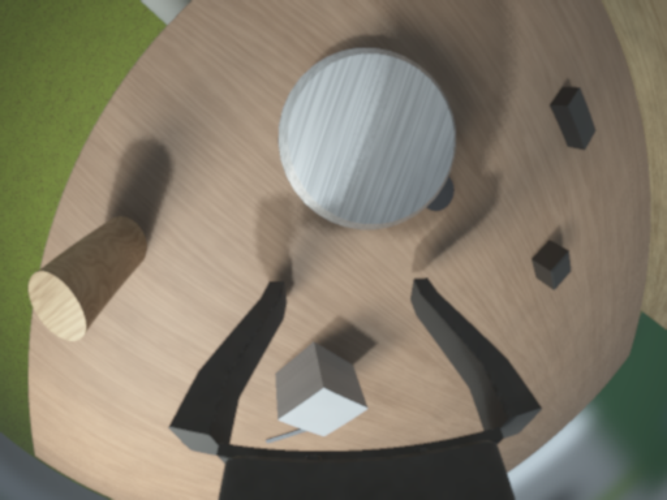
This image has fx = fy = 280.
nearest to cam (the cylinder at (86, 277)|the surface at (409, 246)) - the cylinder at (86, 277)
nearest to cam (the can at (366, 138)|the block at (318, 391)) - the can
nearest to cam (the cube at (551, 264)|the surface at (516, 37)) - the surface at (516, 37)
